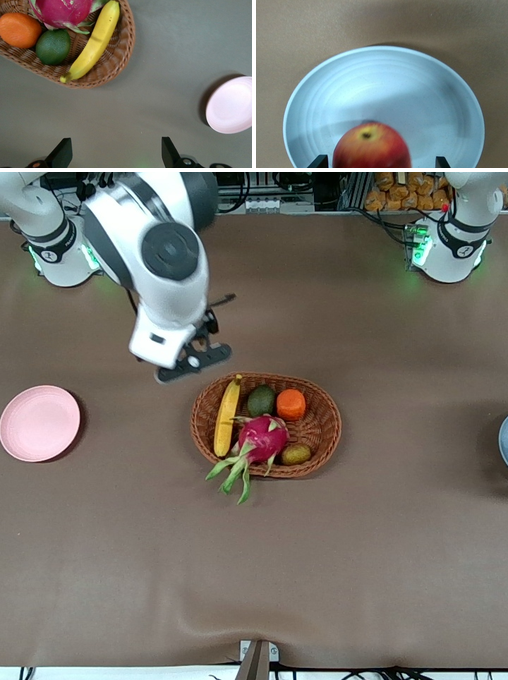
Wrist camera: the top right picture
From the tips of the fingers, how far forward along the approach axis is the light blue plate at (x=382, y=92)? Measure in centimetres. 3
